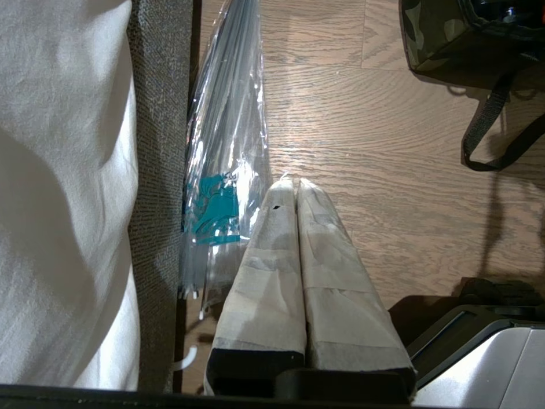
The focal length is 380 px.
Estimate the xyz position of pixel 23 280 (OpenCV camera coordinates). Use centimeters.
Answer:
(-11.2, 3.4, 16.4)

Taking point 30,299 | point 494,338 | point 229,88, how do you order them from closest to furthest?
point 30,299 < point 494,338 < point 229,88

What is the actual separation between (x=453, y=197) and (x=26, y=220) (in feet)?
2.027

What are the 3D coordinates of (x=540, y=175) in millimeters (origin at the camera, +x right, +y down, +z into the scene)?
(438, -48, 636)

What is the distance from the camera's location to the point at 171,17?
0.396 m

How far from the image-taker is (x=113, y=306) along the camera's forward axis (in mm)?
255

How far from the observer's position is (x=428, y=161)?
2.070 ft

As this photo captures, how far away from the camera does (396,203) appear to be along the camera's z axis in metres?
0.630

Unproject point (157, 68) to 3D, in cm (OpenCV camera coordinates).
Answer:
(-10.9, -12.8, 35.4)

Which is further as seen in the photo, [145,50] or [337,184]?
[337,184]

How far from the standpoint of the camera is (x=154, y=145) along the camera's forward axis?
355 mm

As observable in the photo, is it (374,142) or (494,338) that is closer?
(494,338)

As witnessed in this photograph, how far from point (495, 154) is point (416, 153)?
5.12 inches

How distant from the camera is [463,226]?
0.633 m

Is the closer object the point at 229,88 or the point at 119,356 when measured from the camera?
the point at 119,356

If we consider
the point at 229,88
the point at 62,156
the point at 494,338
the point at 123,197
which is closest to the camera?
the point at 62,156

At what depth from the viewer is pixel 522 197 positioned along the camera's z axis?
636mm

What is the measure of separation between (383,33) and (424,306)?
0.452 m

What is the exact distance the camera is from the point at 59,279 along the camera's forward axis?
0.625ft

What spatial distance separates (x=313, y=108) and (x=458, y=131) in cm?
24.2

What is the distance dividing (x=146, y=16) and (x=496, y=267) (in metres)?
0.629

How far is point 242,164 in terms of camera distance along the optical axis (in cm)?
56.0

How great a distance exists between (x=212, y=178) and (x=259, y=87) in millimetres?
171
